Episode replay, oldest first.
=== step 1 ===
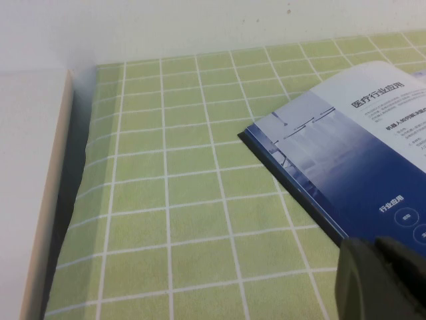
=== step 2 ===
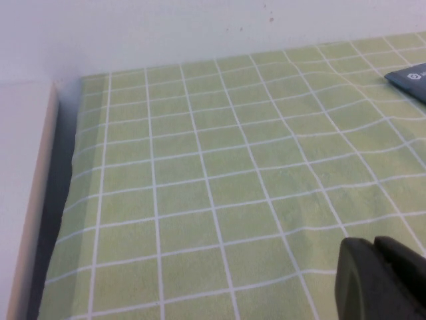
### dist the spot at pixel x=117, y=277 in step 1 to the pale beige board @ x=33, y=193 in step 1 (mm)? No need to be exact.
roughly 135mm

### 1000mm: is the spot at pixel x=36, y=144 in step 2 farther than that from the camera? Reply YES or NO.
NO

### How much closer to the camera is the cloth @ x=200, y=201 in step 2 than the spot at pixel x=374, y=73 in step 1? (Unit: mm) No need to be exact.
145mm

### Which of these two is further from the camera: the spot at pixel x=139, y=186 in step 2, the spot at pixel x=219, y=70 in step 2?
the spot at pixel x=219, y=70 in step 2

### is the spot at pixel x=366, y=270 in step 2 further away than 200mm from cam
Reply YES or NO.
NO

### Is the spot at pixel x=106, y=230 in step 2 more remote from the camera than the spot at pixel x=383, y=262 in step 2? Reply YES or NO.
YES

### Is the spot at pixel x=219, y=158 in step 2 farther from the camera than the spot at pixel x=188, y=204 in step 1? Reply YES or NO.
YES

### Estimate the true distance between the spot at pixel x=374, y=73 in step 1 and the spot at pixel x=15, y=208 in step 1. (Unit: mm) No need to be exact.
roughly 424mm

